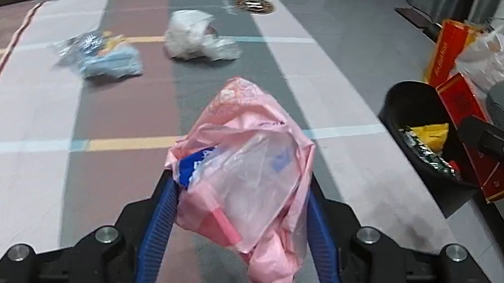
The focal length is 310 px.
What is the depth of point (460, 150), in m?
0.43
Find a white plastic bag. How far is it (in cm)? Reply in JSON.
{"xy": [191, 37], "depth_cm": 38.6}
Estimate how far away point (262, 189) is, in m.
0.09
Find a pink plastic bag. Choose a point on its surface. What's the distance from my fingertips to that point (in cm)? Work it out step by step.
Where the fingertips would meet: at (235, 180), depth ≈ 13.1 cm
Pink plastic bag: at (244, 161), depth ≈ 9.6 cm
Forward = object depth - fingertip depth = 9.6 - 13.1 = -3.5 cm
Right of the fingertips ≈ 0.3 cm
Down from the fingertips ≈ -1.5 cm
Distance = √(forward² + right² + down²) = √((-3.5)² + 0.3² + (-1.5)²) = 3.8 cm
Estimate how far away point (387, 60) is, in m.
1.35
